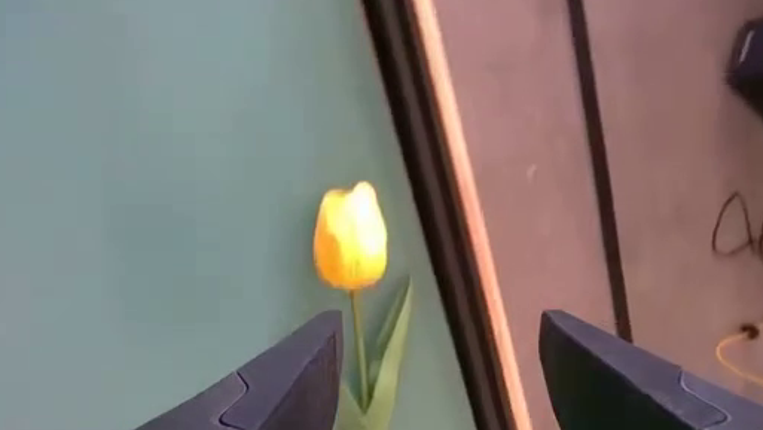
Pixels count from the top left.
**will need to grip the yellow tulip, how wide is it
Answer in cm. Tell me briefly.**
The true width of the yellow tulip is 3.5 centimetres.

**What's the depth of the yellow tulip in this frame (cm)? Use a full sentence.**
Seen from the camera, the yellow tulip lies at a depth of 23.3 centimetres.

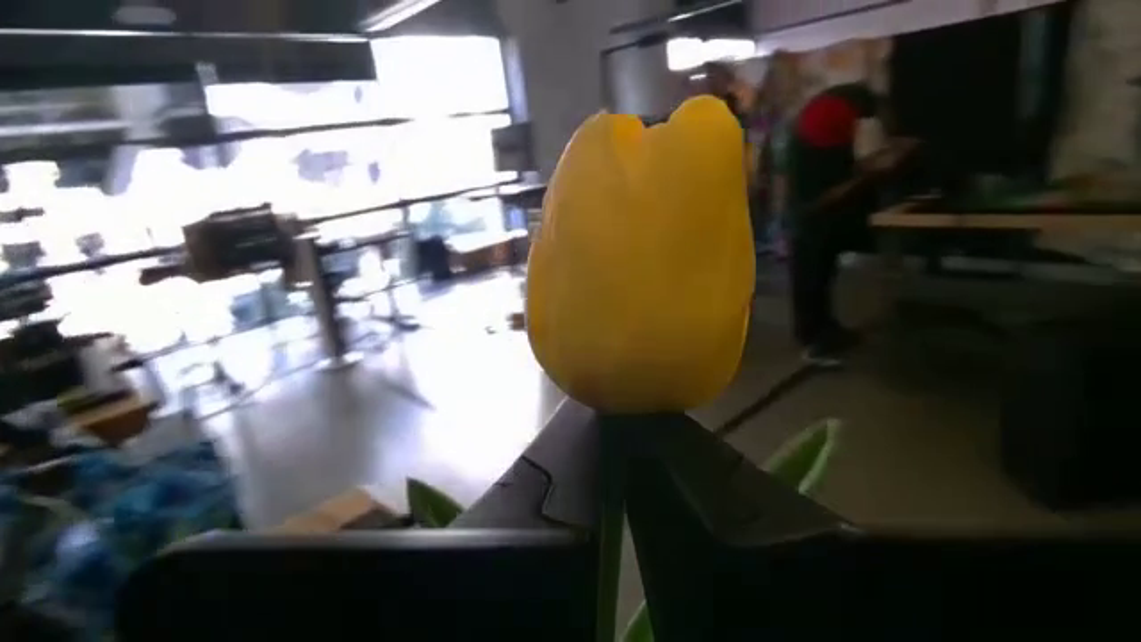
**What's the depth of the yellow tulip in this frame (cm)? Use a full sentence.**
Seen from the camera, the yellow tulip lies at a depth of 8.3 centimetres.

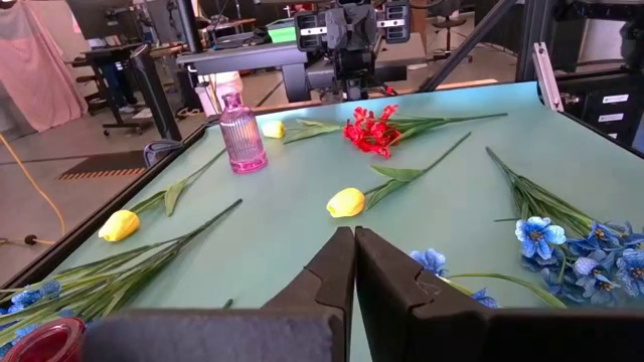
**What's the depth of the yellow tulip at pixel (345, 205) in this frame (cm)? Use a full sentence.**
Seen from the camera, the yellow tulip at pixel (345, 205) lies at a depth of 38.1 centimetres.

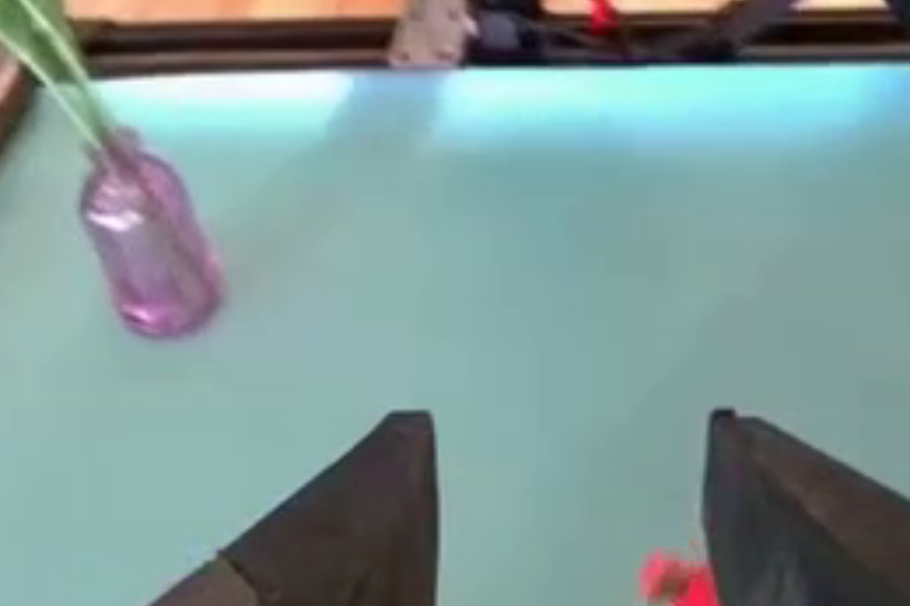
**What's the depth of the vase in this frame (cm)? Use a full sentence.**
Seen from the camera, the vase lies at a depth of 64.1 centimetres.

